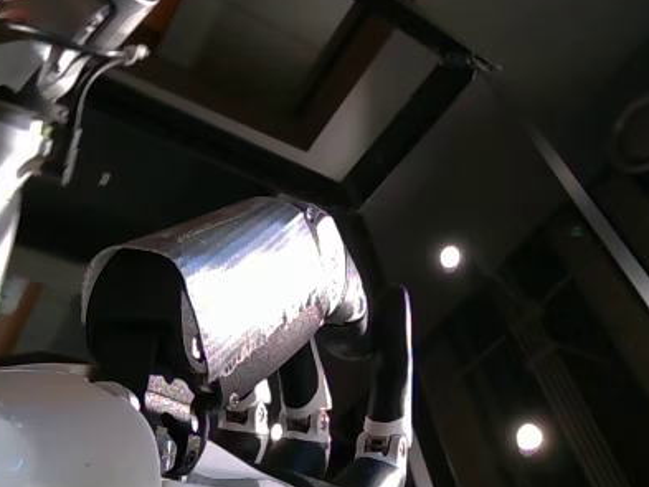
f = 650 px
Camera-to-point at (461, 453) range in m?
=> Its depth is about 3.8 metres.
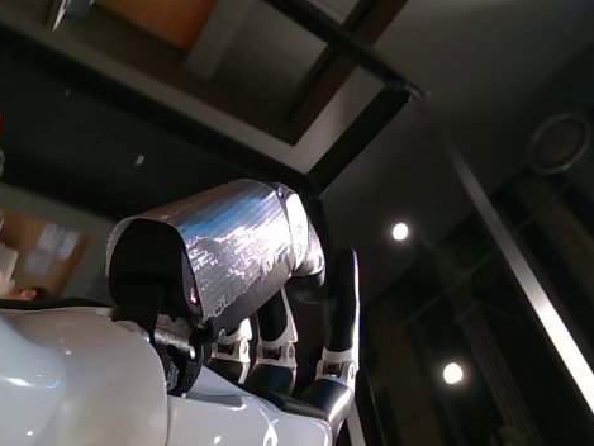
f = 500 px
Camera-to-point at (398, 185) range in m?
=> Its depth is about 3.6 metres.
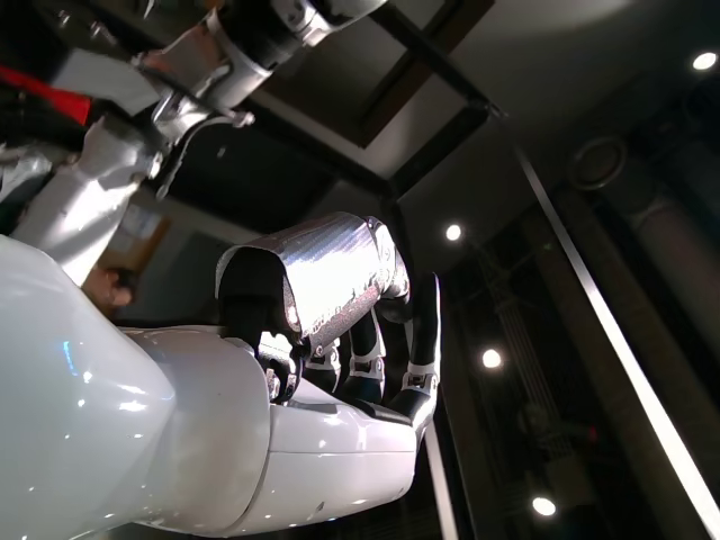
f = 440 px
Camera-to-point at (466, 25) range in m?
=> Its depth is about 2.5 metres.
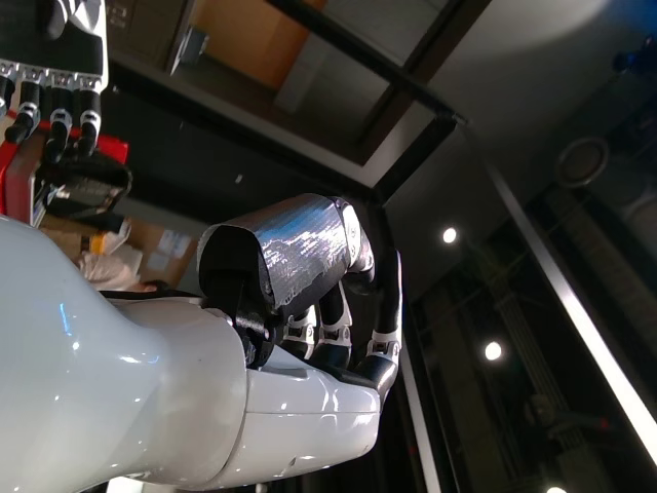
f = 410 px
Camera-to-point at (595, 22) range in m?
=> Its depth is about 2.4 metres.
